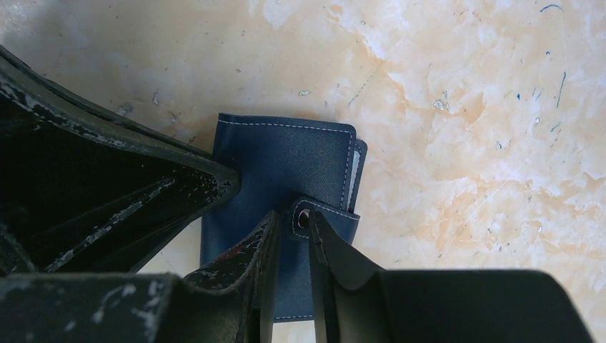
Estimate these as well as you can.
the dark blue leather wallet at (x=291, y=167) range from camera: 151 mm
